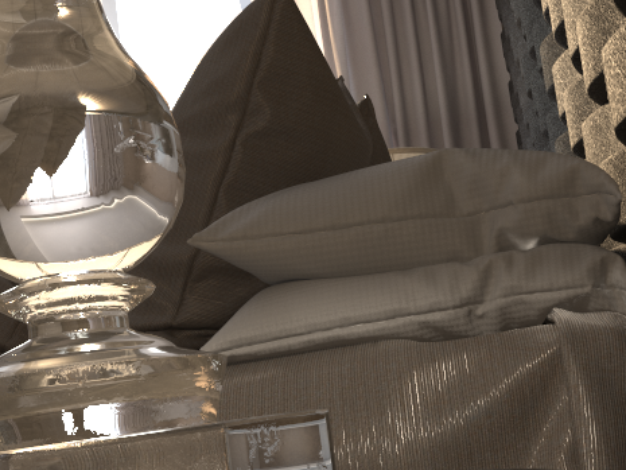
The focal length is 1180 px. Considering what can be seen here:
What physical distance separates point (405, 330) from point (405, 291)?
0.13ft

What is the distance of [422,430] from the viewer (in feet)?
3.72

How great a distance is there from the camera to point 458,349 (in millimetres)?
1179

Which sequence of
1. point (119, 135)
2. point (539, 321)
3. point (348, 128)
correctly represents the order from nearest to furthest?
1. point (119, 135)
2. point (539, 321)
3. point (348, 128)

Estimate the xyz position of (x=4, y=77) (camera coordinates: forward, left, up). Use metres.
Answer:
(0.58, 0.14, 0.07)

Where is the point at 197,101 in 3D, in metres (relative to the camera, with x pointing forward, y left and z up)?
(1.64, 0.16, 0.18)

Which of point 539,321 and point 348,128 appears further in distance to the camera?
point 348,128

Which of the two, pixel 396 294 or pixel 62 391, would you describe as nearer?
pixel 62 391

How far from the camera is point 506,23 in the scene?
3.99 meters

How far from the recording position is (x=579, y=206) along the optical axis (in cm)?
125

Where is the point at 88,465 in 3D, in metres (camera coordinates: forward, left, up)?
(0.50, 0.09, -0.10)

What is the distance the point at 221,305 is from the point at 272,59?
1.10ft

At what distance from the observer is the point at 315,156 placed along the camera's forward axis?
166 cm

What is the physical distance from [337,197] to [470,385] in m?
0.28

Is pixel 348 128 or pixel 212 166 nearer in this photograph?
pixel 212 166

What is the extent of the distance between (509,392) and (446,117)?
141 inches

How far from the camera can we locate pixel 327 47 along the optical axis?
474 cm

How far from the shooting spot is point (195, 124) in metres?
1.64

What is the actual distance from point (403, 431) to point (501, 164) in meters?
0.33

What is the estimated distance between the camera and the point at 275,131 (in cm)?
161

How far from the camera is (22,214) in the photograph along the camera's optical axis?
22.3 inches

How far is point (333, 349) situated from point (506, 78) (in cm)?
361

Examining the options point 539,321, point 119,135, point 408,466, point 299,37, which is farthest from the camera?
point 299,37
